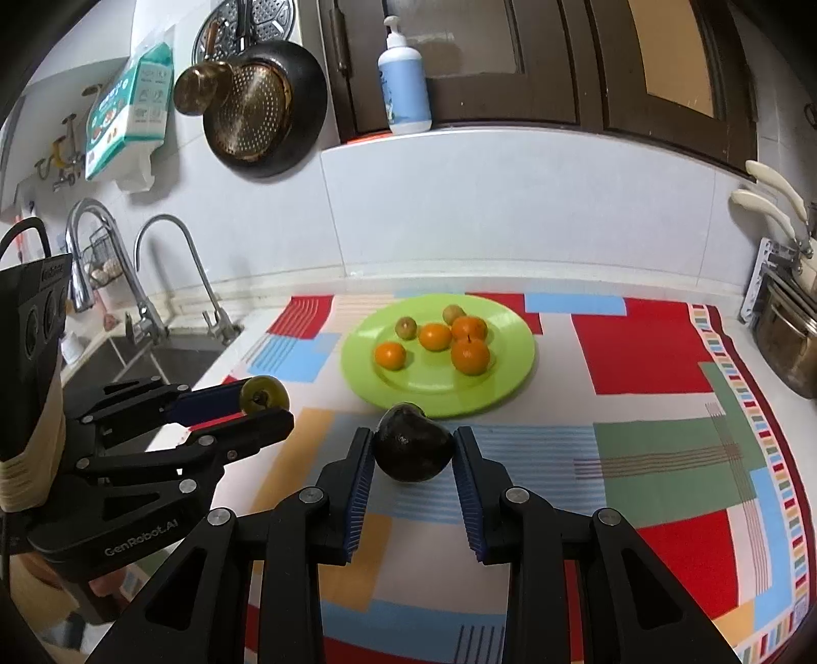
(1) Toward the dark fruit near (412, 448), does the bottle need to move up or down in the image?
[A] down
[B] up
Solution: A
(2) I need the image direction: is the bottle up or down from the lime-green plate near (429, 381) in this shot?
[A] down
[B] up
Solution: B
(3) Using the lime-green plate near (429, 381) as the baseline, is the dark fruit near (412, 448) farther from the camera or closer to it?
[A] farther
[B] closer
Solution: B
